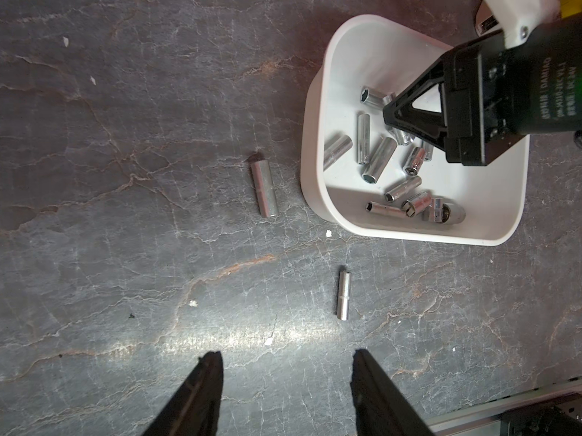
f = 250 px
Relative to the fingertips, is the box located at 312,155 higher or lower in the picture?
Higher.
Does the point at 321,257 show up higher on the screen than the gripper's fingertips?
Yes.
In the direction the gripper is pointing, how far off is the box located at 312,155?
5.4in.
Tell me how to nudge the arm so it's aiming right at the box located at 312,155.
0.8in right, 1.7in up.
